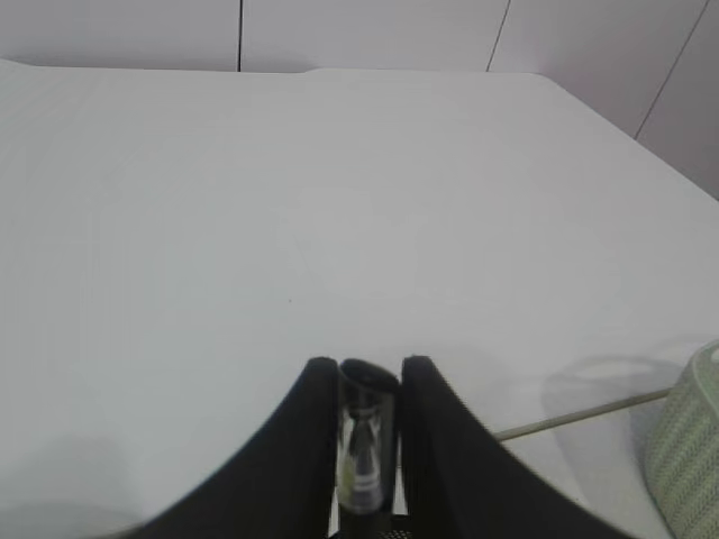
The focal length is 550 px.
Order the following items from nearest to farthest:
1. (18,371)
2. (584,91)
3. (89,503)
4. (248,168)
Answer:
(89,503) → (18,371) → (248,168) → (584,91)

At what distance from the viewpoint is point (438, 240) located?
51.8cm

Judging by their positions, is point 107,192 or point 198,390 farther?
point 107,192

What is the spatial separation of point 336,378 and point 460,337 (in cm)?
33.1

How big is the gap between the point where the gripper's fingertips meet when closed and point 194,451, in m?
0.237

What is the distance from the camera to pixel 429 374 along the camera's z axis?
10.7 cm

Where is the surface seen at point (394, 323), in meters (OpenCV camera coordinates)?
(0.027, 0.056, 0.426)

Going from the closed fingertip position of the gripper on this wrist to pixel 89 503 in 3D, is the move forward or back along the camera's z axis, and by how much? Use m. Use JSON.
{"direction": "forward", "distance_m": 0.168}

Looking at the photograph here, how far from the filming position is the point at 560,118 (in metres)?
0.796

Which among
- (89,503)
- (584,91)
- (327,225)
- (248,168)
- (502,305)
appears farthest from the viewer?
(584,91)

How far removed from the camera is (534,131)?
0.747 m

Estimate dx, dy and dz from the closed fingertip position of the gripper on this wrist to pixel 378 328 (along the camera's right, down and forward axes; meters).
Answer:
(0.011, 0.027, 0.298)

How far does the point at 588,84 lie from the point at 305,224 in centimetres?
70.7

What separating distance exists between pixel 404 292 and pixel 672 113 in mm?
917

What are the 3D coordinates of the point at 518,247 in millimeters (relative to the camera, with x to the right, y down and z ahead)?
(152, -3, 533)

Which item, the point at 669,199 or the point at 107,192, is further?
the point at 669,199

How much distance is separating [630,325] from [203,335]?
350 mm

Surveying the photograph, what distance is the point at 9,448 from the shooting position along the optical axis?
0.996 ft

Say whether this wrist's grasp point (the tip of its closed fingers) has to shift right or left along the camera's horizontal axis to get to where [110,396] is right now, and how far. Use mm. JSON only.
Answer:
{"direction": "left", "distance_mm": 154}

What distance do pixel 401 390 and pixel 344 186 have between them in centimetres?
46.4

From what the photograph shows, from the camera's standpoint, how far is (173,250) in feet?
1.466

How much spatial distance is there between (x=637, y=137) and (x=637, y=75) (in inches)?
5.96

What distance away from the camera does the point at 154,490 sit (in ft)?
0.983

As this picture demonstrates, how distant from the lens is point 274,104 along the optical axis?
2.228 feet

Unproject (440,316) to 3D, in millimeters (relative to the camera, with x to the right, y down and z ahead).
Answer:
(64, 52, 441)

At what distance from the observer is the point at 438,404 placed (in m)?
0.095
